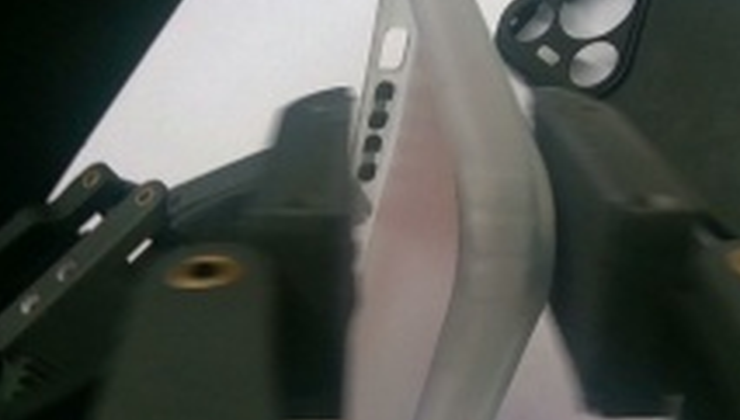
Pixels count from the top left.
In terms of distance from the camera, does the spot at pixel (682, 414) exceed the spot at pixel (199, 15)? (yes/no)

No

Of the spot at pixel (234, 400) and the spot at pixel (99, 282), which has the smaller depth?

spot at pixel (234, 400)

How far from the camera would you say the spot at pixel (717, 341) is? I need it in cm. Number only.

6.8

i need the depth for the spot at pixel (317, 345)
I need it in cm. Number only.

8.6

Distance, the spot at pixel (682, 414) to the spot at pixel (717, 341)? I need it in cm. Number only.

1.3

